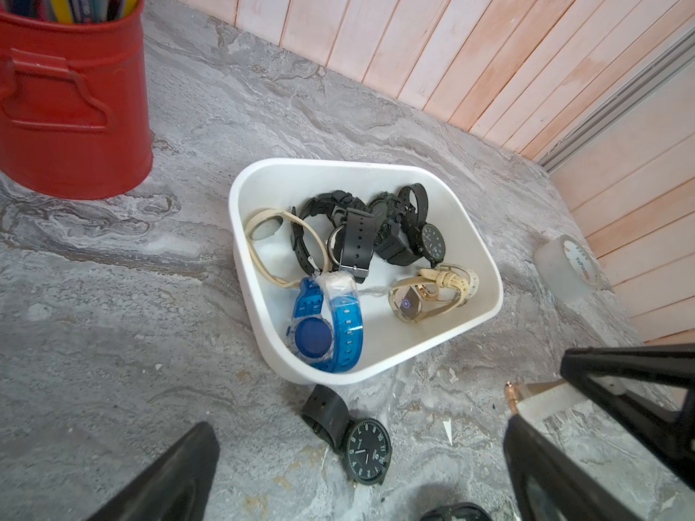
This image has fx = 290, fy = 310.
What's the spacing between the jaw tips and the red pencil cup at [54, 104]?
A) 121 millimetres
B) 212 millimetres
B) 212 millimetres
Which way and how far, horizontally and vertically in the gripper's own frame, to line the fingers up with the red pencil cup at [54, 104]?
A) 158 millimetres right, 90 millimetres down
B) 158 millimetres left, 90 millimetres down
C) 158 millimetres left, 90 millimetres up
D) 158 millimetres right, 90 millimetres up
C) 158 millimetres left, 90 millimetres up
